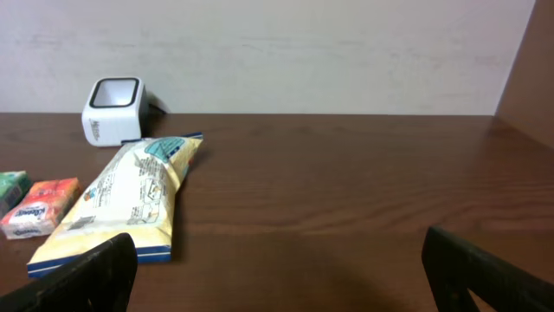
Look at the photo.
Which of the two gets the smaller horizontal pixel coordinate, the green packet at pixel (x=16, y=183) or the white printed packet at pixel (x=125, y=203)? The green packet
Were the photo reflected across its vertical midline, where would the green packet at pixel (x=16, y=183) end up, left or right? Right
